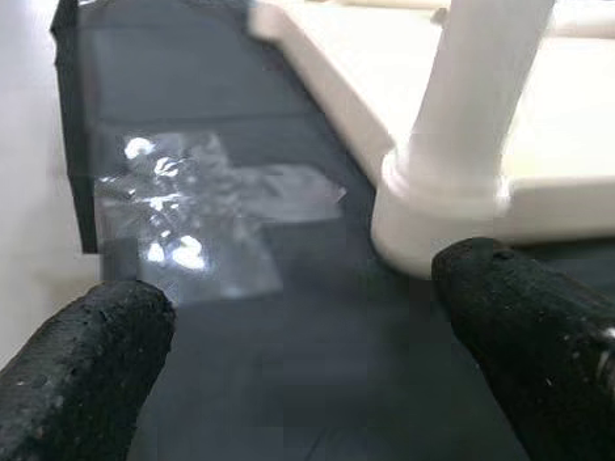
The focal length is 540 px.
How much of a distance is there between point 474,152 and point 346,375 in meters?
0.099

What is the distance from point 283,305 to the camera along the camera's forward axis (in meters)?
0.198

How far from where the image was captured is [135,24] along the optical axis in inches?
18.11

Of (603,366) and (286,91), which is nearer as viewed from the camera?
(603,366)

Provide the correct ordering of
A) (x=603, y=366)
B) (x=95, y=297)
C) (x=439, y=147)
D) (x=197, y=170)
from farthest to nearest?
(x=197, y=170) > (x=439, y=147) > (x=95, y=297) > (x=603, y=366)

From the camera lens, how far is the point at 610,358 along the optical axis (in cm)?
6.2

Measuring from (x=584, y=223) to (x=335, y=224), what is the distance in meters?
0.116

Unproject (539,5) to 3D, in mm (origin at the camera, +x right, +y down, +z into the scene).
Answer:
(77, -74, 178)

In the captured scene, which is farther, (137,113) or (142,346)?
(137,113)

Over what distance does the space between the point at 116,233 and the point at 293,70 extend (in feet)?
0.762

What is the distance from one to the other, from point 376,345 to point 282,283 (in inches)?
1.74

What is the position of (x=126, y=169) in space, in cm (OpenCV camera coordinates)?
(-9.1, -3.1, 26.5)

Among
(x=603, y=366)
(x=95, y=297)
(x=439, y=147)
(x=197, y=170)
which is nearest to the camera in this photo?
(x=603, y=366)

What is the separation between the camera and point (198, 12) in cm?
50.8

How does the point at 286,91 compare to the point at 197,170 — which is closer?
the point at 197,170

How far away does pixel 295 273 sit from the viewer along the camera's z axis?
0.214 m

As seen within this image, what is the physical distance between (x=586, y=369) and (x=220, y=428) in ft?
0.376

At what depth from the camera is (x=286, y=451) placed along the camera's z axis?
5.91 inches

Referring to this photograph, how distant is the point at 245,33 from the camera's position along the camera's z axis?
470 millimetres

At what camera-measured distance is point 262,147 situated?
0.979 feet

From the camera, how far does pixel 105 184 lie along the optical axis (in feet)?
0.832

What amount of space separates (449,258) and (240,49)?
14.75 inches

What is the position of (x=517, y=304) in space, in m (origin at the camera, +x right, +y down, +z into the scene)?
(0.031, 0.011, 0.079)
